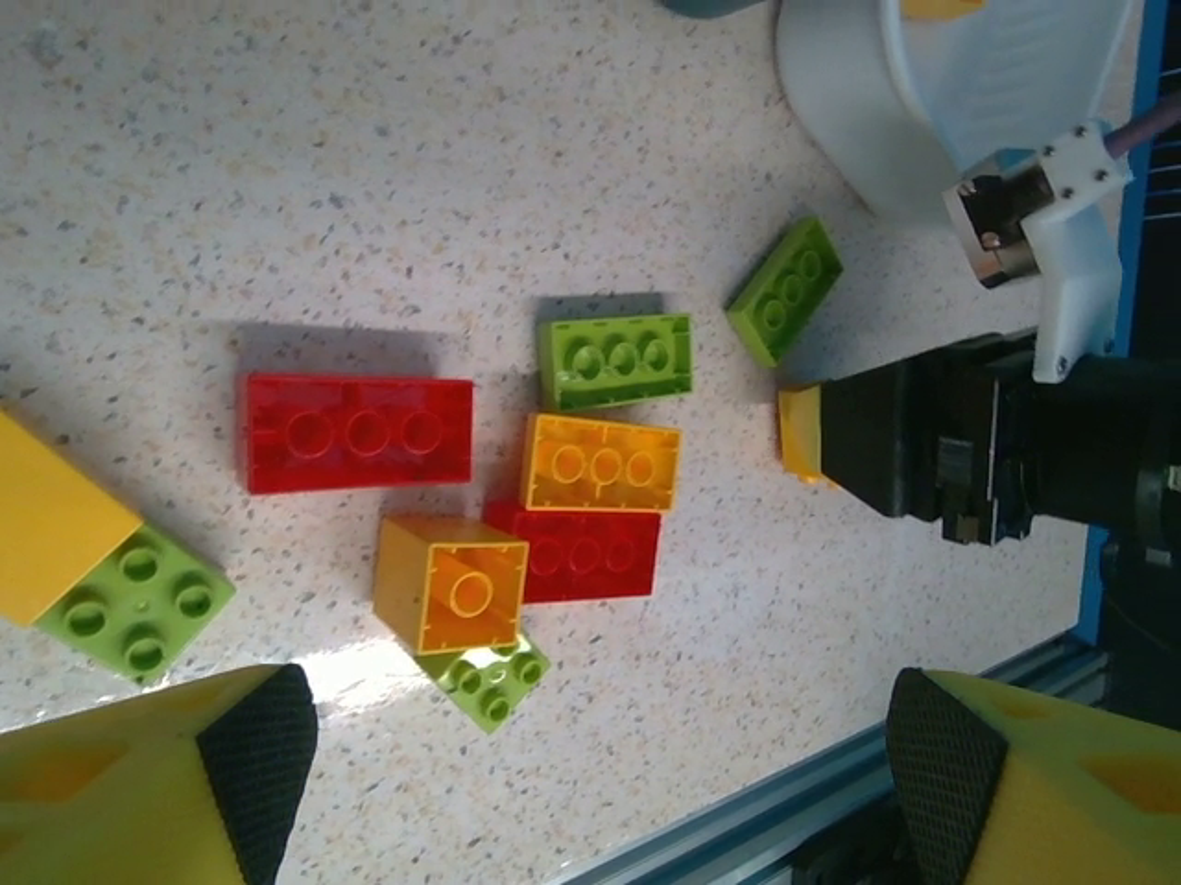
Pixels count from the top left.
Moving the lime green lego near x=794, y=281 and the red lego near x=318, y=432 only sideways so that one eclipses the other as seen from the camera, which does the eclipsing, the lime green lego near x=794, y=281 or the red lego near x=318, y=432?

The red lego.

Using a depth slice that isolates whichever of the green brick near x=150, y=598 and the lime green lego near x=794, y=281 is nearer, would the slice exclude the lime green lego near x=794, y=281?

Yes.

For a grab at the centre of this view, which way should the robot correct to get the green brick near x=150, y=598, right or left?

Left.

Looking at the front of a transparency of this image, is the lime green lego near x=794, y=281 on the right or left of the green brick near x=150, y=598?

Right.

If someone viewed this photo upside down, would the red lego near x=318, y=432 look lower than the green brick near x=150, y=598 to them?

Yes.

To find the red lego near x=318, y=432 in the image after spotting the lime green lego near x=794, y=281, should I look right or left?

Left.

